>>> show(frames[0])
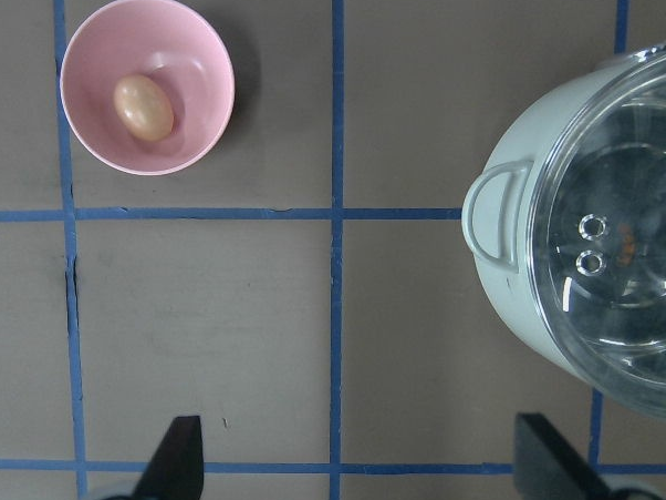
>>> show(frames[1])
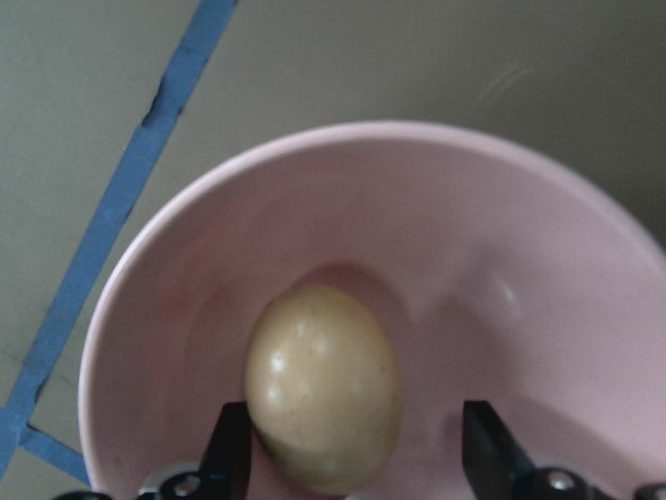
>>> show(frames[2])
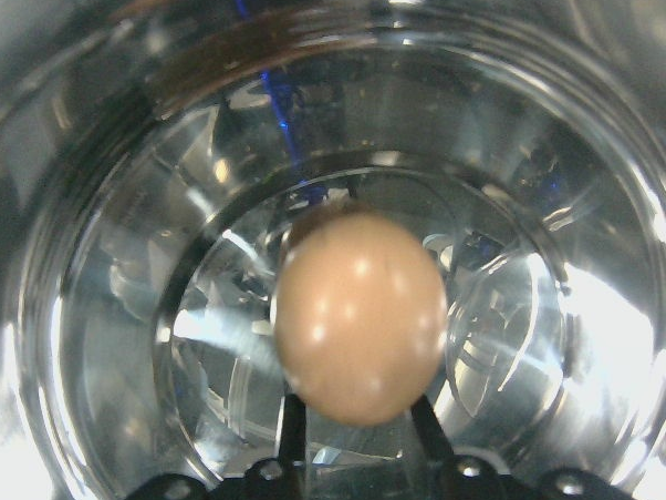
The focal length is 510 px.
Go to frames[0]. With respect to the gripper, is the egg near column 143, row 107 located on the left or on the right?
Left
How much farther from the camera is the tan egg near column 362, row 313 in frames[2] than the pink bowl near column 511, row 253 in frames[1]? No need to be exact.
1 in
